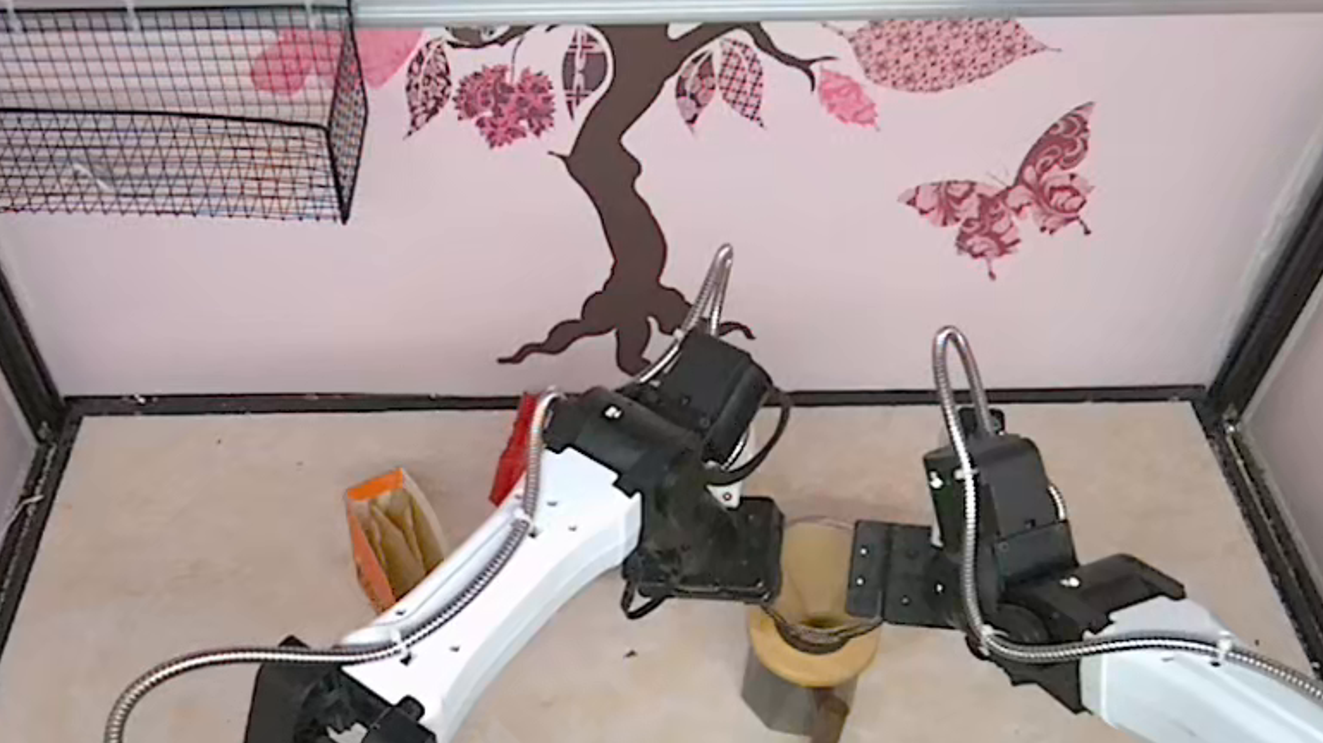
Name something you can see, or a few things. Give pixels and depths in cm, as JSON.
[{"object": "black wire basket", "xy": [234, 66], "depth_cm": 95.4}]
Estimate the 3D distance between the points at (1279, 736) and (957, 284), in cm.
73.1
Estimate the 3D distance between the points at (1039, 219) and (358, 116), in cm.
62.3
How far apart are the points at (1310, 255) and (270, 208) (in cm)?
90.2
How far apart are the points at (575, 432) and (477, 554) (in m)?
0.100
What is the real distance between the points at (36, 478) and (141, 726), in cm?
78.0
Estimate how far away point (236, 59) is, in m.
0.952
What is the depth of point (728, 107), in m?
1.050
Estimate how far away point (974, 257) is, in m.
1.177
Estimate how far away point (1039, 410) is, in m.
1.229
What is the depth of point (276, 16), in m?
0.928
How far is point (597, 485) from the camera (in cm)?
65.5
